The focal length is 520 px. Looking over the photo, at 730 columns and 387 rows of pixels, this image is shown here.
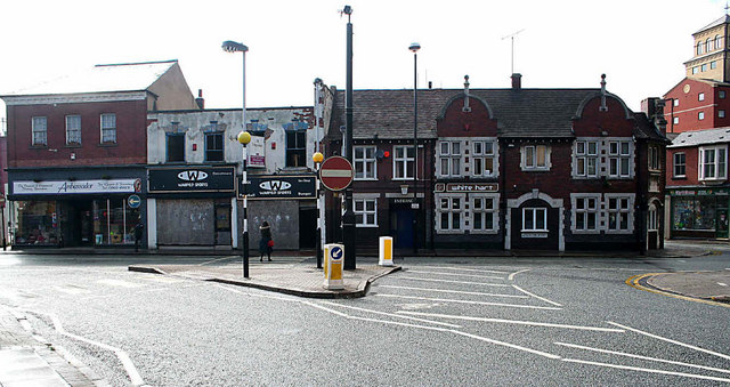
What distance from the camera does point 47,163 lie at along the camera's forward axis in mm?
29609

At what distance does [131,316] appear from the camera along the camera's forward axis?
32.8 feet

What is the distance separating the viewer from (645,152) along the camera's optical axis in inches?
1117

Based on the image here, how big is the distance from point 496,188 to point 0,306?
22.3 m

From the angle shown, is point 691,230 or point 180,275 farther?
point 691,230

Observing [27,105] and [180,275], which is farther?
[27,105]

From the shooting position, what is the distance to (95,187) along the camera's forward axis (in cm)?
2903

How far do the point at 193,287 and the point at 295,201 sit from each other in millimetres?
14637

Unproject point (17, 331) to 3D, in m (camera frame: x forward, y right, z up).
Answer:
(8.76, -5.80, -2.31)

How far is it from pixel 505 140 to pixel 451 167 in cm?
323

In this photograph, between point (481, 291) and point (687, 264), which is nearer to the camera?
point (481, 291)

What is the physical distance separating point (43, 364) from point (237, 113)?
23.1m

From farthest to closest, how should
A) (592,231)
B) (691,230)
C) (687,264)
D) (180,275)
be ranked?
1. (691,230)
2. (592,231)
3. (687,264)
4. (180,275)

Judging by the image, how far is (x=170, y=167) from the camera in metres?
28.7

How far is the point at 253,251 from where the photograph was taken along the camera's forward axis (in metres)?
27.2

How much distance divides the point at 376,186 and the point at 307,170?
3.83 meters

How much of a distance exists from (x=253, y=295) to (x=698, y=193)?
123 ft

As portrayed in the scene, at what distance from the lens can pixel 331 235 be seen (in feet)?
90.7

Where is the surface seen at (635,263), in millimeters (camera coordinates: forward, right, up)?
(21688, 11210, -2879)

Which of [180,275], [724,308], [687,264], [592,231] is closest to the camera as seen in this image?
[724,308]

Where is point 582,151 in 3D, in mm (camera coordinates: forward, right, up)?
(28094, 11647, 2262)

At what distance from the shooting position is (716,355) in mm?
7355

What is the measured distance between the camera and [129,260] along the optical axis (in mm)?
22516
